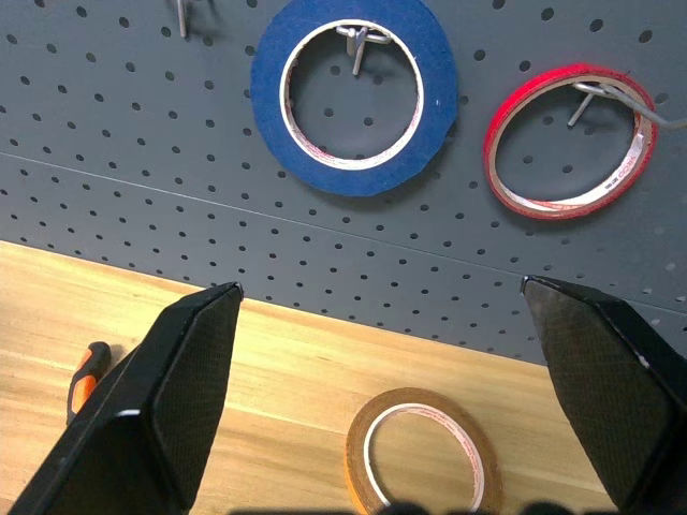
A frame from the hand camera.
the spot at (37, 421) z distance from camera:
0.271m.
distance camera to the spot at (348, 108):
0.246m.
the spot at (52, 313) camera depth:
0.318m.
greater camera distance (the spot at (673, 283), the spot at (137, 273)):
The spot at (137, 273).
est. distance the spot at (348, 108) to the spot at (52, 313):
0.268m.
lens-to-spot at (349, 123) distance:
0.252m.
